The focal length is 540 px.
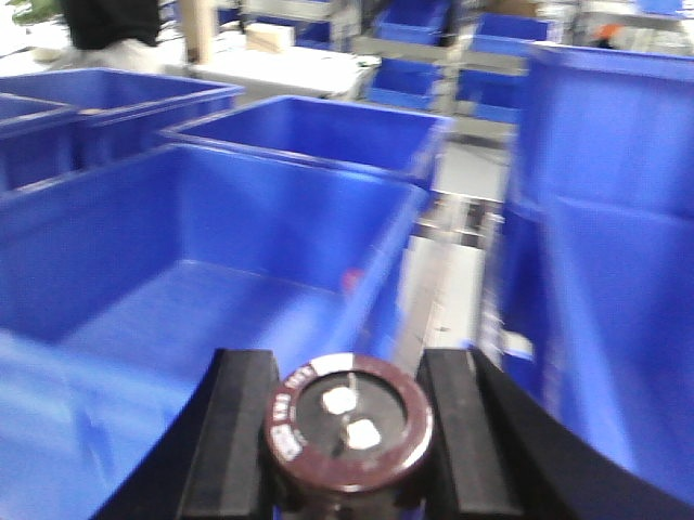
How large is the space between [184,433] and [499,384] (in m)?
0.052

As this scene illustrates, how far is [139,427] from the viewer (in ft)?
0.856

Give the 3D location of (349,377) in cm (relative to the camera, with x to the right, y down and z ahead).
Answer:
(0.1, 2.4, 9.6)

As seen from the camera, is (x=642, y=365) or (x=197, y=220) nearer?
(x=642, y=365)

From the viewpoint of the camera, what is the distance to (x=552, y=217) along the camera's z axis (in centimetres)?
49.5

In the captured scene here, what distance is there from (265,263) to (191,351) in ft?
0.539

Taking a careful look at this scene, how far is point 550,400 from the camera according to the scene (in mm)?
390

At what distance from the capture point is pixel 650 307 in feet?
1.819

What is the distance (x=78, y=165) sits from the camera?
0.692 meters

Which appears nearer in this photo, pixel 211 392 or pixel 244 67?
pixel 211 392

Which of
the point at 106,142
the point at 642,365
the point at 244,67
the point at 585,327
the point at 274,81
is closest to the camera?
the point at 585,327

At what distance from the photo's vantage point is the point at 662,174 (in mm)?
530

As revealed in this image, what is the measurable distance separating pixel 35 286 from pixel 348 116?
2.112 ft

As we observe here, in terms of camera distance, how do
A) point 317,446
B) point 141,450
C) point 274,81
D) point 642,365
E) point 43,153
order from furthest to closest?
point 274,81 > point 43,153 > point 642,365 > point 141,450 > point 317,446

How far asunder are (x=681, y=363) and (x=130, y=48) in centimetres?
147.1

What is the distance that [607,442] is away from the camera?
0.787 feet

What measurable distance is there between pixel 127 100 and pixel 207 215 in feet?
1.848

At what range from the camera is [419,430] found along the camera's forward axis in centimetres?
8.4

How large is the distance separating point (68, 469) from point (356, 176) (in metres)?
0.399

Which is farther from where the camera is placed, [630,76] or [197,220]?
[197,220]

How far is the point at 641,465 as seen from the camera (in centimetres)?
45.4

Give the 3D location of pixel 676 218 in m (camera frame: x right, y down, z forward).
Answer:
(0.325, -0.023, 0.532)

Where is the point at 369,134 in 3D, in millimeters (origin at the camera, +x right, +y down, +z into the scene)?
(43, -200, 1000)
